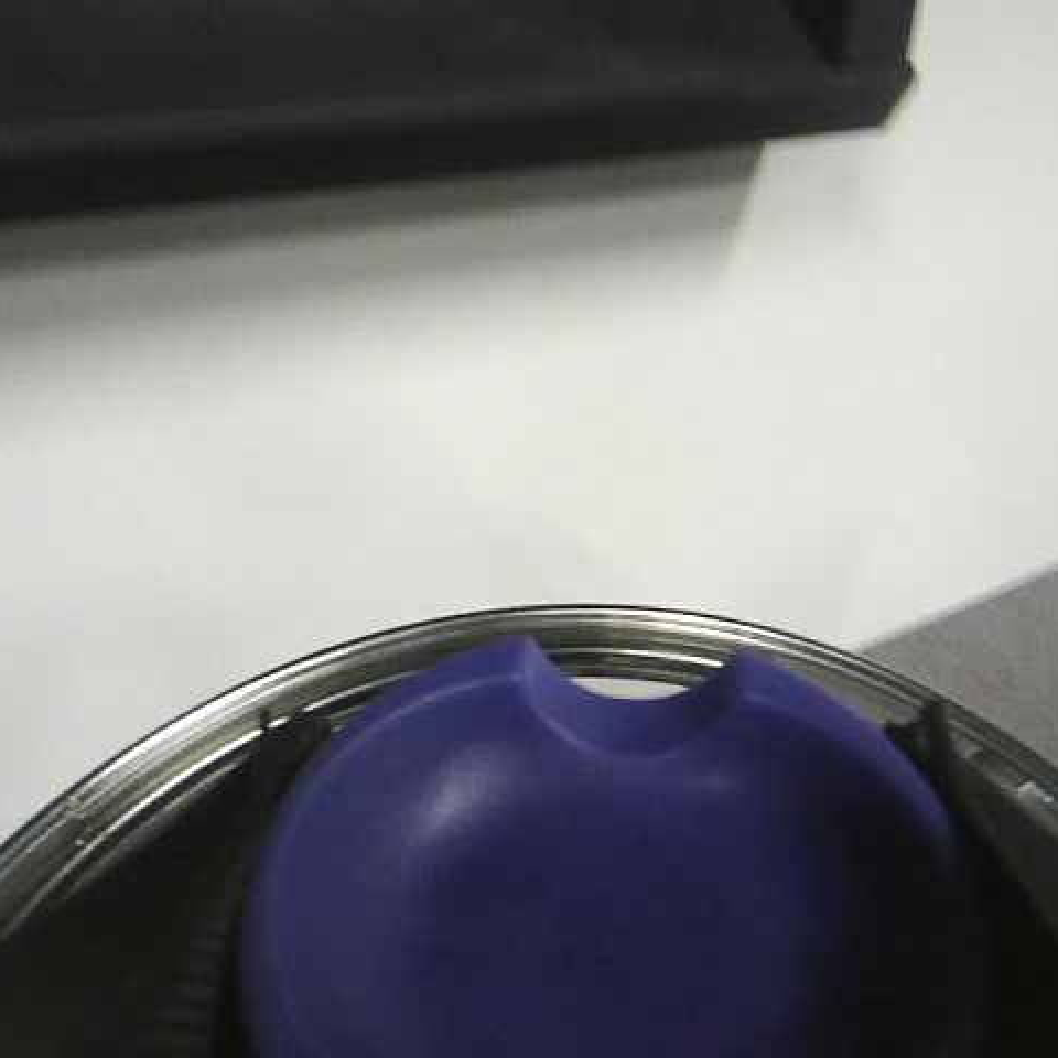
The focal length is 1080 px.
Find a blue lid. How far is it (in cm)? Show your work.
Pixel: (521, 865)
Endpoints: (265, 848), (959, 848)
Size in the image = 959 - 265 = 694 px
True size ~ 5.1 cm
Distance from the camera = focal length * true size / size in the image = 1080 * 5.1 / 694 = 7.9 cm
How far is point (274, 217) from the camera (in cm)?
34.4
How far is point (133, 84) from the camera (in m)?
0.258
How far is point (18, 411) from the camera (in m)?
0.325
